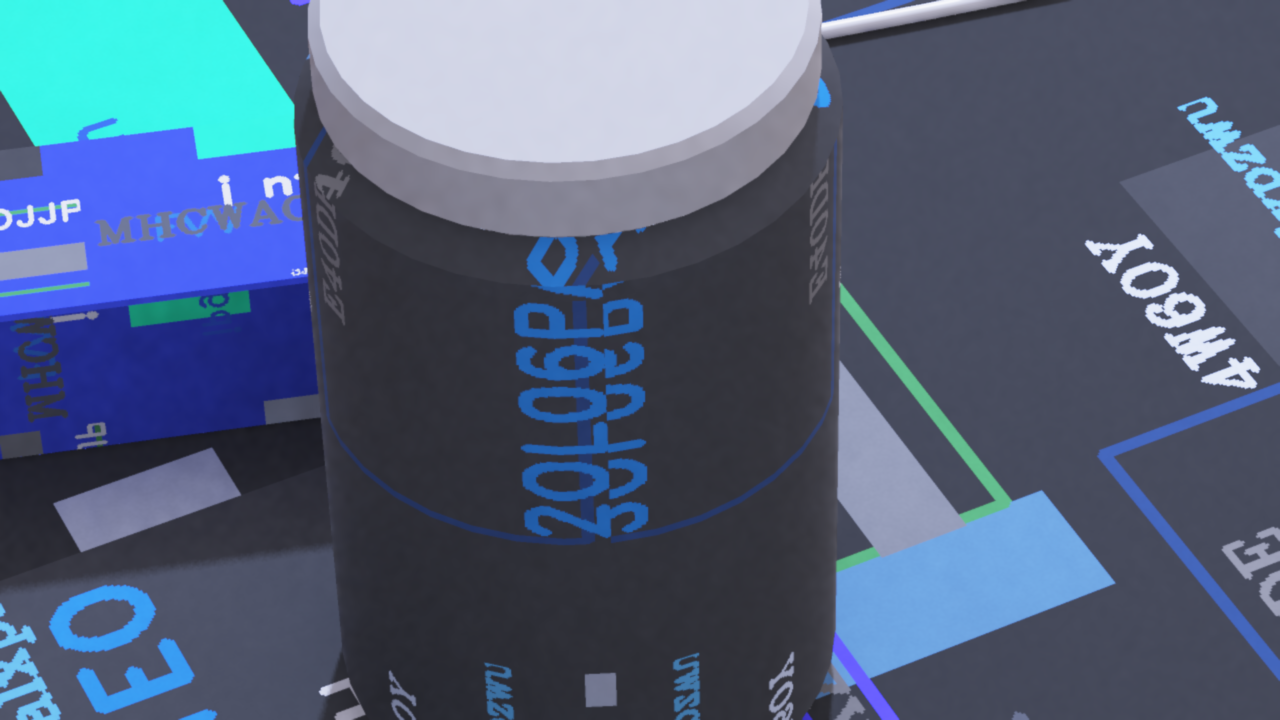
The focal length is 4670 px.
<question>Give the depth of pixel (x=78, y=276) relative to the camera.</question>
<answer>~84.0 centimeters</answer>
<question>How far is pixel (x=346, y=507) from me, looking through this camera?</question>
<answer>~76.7 centimeters</answer>
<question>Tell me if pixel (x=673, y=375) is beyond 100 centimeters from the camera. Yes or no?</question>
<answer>No</answer>
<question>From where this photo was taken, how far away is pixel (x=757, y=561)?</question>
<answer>~75.9 centimeters</answer>
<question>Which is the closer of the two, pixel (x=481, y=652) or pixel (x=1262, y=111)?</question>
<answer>Pixel (x=481, y=652)</answer>
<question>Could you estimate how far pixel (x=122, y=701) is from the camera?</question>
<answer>~81.3 centimeters</answer>
